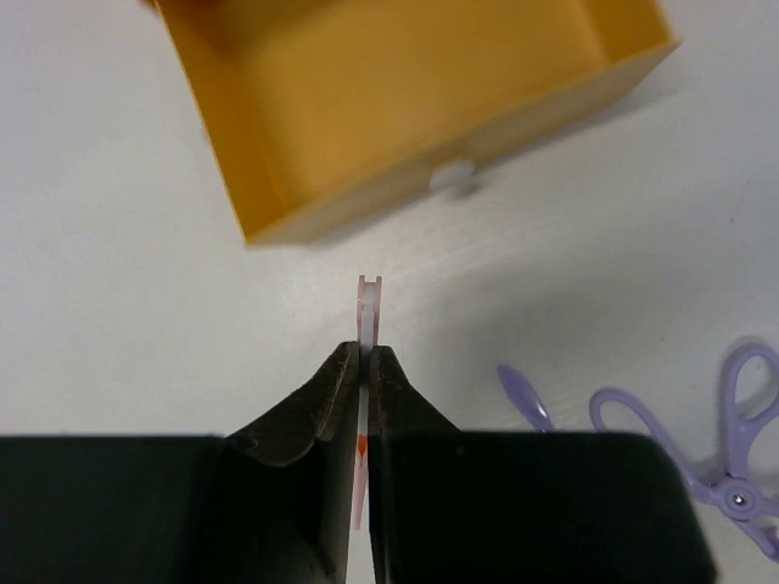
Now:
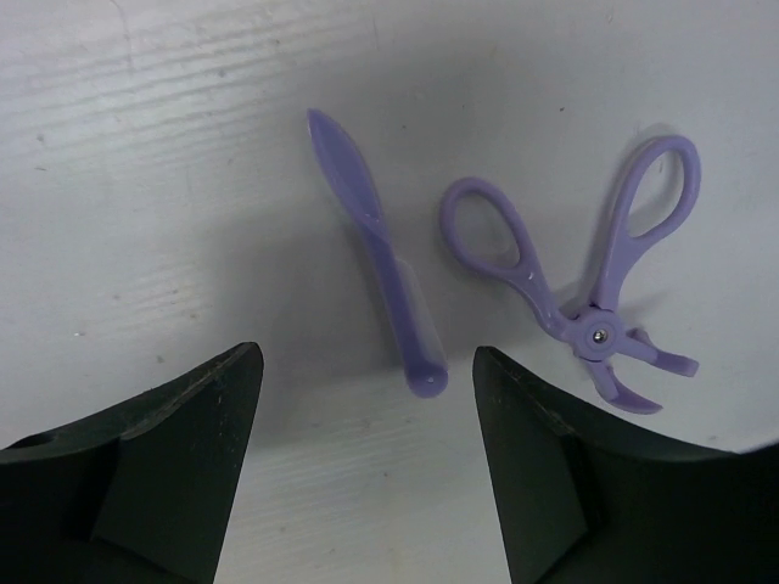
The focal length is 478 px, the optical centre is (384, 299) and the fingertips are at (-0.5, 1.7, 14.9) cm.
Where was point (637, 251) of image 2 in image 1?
[753, 430]
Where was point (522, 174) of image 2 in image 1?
[644, 384]
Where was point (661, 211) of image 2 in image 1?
[766, 398]
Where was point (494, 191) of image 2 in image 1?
[626, 397]
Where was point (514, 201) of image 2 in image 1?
[643, 400]
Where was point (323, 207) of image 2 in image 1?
[505, 410]
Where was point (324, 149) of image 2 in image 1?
[507, 385]
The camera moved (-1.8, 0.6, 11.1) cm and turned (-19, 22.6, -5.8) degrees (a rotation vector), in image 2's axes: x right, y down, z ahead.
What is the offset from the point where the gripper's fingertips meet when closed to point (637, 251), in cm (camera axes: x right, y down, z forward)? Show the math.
Same point in image 1: (753, 430)
Lens distortion: small
With the camera's turn undone = (753, 430) rotated by (19, -22.6, 5.8) degrees = (500, 279)
Parallax in x = 500 - 637 = -137 px
Pixels from centre = 500 - 384 = 116 px
Depth = (focal length * move right - pixels from centre * move ahead) / parallax = (478 * (-1.8) - 116 * 11.1) / (-137) = (-860.4 - 1287.6) / (-137) = -2148 / (-137) = 15.7 cm
Right of the camera = (x - centre x) * depth / focal length = (637 - 384) * 15.7 / 478 = 8.3 cm
Down from the camera = (y - centre y) * depth / focal length = (251 - 299) * 15.7 / 478 = -1.6 cm
Offset = (right, down, depth) - fingertips = (8.3, -1.6, 15.7) - (-0.5, 1.7, 14.9) = (8.8, -3.3, 0.8) cm
Between the fingers? no
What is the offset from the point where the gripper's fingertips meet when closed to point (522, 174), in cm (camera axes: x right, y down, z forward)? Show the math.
Same point in image 1: (644, 384)
Lens distortion: small
With the camera's turn undone = (644, 384) rotated by (19, -22.6, 5.8) degrees = (431, 236)
Parallax in x = 431 - 522 = -91 px
Pixels from centre = 431 - 384 = 47 px
Depth = (focal length * move right - pixels from centre * move ahead) / parallax = (478 * (-1.8) - 47 * 11.1) / (-91) = (-860.4 - 521.7) / (-91) = -1382.1 / (-91) = 15.2 cm
Right of the camera = (x - centre x) * depth / focal length = (522 - 384) * 15.2 / 478 = 4.4 cm
Down from the camera = (y - centre y) * depth / focal length = (174 - 299) * 15.2 / 478 = -4.0 cm
Offset = (right, down, depth) - fingertips = (4.4, -4.0, 15.2) - (-0.5, 1.7, 14.9) = (4.9, -5.7, 0.3) cm
Between the fingers? no
